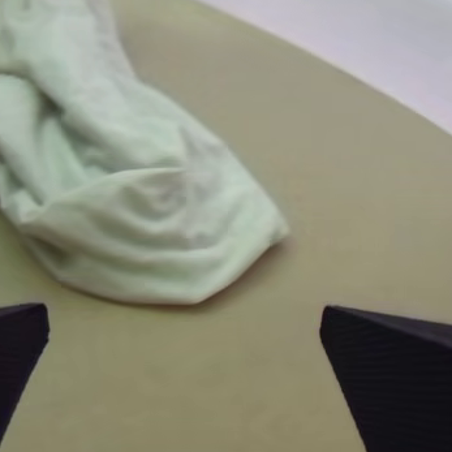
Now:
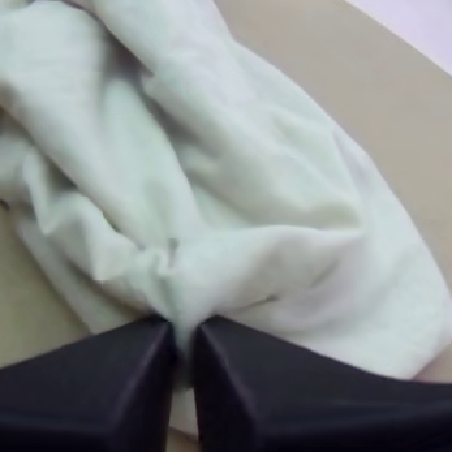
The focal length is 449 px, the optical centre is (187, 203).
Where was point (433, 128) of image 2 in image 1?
[306, 110]
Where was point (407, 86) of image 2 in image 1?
[289, 83]
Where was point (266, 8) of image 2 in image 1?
[173, 43]
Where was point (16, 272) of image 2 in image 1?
[5, 232]
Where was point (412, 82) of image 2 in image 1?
[295, 79]
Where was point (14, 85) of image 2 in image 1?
out of view
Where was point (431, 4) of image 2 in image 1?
[321, 9]
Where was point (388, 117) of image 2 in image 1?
[265, 109]
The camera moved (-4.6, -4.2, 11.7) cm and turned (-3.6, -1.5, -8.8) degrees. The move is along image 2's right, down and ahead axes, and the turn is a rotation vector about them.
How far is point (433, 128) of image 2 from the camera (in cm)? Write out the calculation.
Same point in image 1: (306, 110)
Lens distortion: too large to triangulate
Estimated depth ≈ 31.2 cm
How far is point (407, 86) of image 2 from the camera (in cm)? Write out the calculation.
Same point in image 1: (289, 83)
Lens distortion: too large to triangulate
Estimated depth ≈ 35.4 cm
